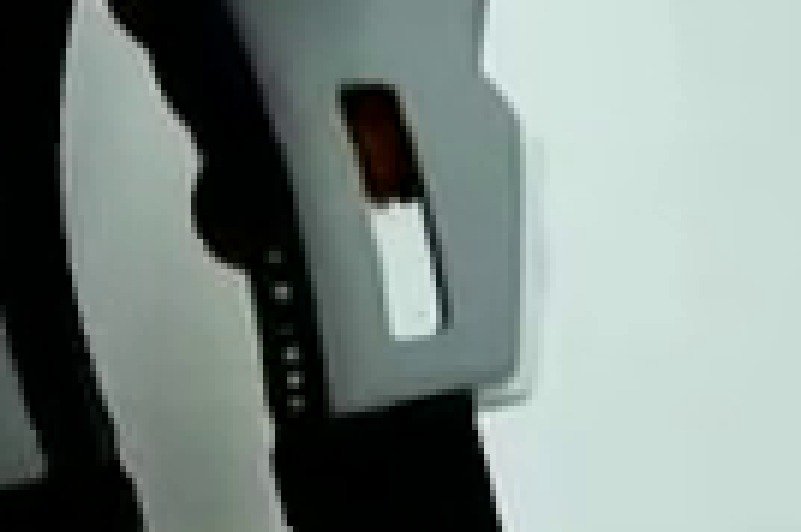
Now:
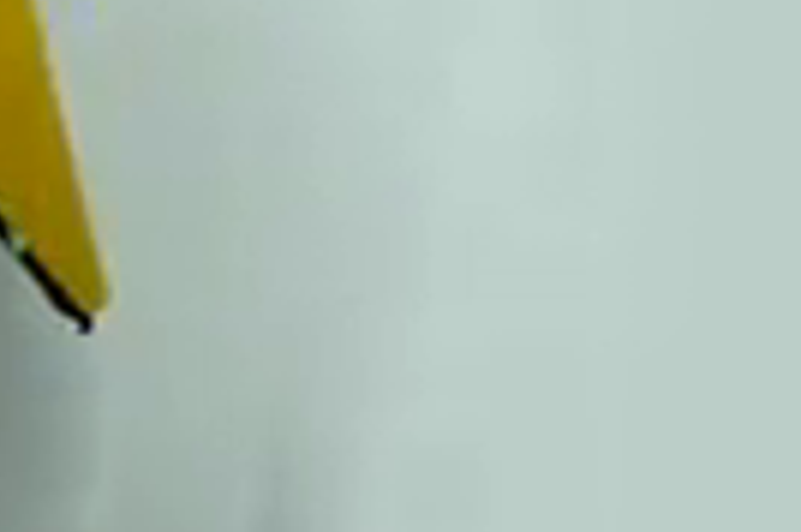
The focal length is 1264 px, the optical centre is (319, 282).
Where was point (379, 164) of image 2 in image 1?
[780, 384]
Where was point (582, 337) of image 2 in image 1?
out of view
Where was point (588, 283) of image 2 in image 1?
out of view
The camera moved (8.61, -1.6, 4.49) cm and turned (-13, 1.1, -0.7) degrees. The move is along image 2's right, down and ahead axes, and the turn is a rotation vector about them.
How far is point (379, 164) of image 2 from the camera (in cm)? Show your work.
In image 1: (780, 384)
Lens distortion: too large to triangulate
Depth by eye ≈ 22.1 cm
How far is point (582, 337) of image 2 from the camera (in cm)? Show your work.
In image 1: out of view, so can't triangulate
Depth by eye ≈ 21.6 cm
